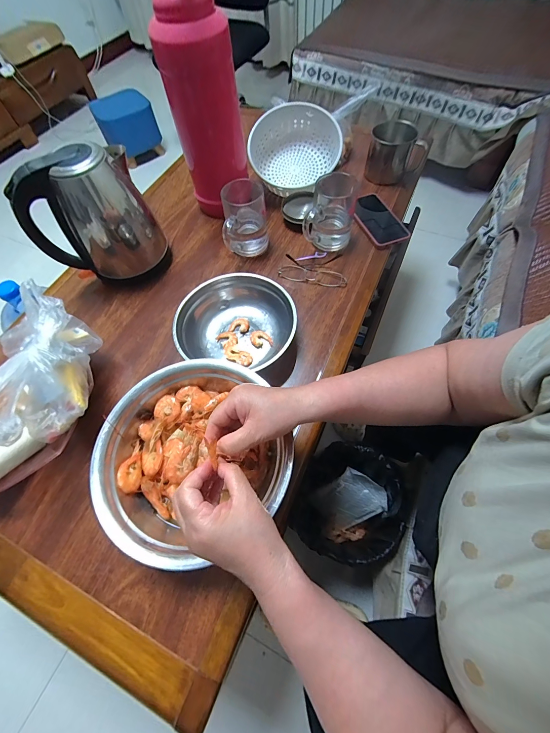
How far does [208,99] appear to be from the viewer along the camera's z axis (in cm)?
53.8

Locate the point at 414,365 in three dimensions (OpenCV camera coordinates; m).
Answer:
(0.168, -0.001, 0.357)

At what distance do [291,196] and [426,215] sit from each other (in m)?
0.91

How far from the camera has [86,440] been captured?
47.5 cm

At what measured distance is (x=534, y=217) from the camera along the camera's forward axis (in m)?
0.79

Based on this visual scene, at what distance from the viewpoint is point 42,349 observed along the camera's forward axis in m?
0.40

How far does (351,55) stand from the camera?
4.181 ft

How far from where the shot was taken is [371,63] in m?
1.28

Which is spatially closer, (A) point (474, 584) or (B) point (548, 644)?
(B) point (548, 644)

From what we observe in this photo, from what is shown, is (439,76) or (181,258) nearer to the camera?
(181,258)

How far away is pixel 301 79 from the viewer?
1.30 metres

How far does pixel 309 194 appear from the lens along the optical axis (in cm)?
65.3

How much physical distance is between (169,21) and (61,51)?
7.162ft

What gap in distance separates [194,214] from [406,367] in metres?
0.61

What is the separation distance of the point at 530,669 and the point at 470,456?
6.24 inches

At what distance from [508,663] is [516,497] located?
106 mm

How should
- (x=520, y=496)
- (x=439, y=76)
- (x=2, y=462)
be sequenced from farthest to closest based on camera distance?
(x=439, y=76) > (x=2, y=462) > (x=520, y=496)

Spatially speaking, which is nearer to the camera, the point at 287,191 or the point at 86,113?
the point at 287,191

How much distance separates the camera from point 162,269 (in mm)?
628

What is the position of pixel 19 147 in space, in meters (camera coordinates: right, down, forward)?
(-1.526, -1.311, 1.764)

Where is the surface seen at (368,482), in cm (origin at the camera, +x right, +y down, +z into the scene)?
(22.2, 27.4, 70.1)

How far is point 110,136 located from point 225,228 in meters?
1.63

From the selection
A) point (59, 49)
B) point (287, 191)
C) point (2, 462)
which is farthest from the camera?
point (59, 49)
